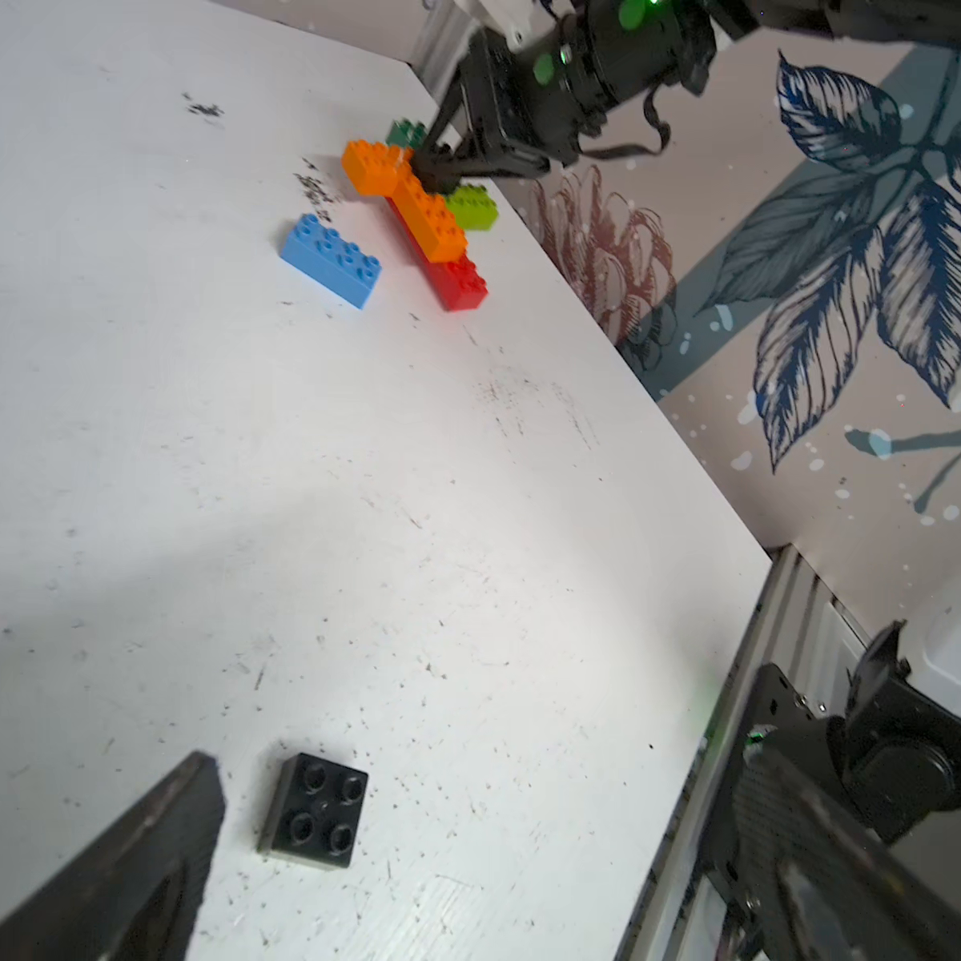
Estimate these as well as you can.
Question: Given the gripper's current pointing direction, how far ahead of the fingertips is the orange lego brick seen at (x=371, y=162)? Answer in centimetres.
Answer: Roughly 41.6 centimetres ahead of the tips.

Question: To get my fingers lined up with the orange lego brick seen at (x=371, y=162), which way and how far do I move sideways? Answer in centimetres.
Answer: Should be 8.2 centimetres to the left.

